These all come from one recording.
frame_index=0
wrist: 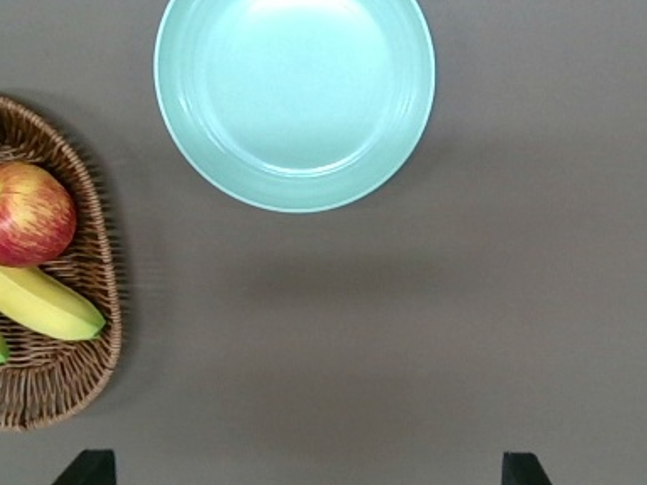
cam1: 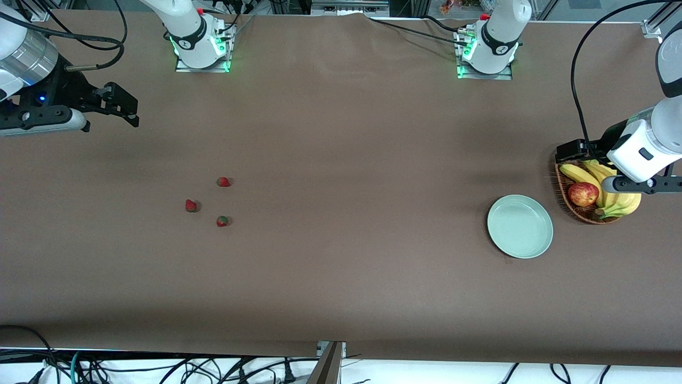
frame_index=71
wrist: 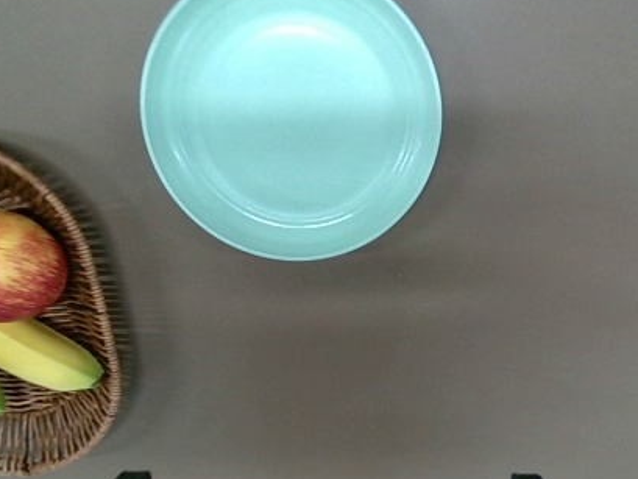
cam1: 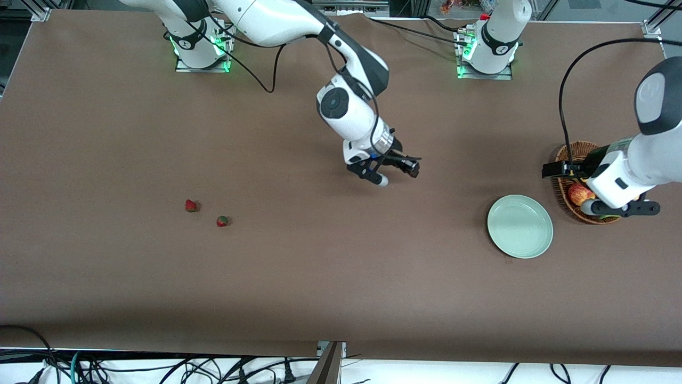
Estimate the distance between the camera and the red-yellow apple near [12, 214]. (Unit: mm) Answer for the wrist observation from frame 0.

455 mm

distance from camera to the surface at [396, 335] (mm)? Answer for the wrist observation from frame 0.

546 mm

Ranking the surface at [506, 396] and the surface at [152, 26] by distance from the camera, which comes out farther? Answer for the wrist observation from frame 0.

the surface at [506, 396]

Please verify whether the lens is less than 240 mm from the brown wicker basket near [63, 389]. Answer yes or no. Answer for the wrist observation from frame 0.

no

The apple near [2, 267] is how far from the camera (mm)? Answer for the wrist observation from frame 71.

406 mm

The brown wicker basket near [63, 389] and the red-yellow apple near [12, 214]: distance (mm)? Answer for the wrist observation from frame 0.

175 mm

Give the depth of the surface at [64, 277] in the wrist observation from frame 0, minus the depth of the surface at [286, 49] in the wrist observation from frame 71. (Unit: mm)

121 mm

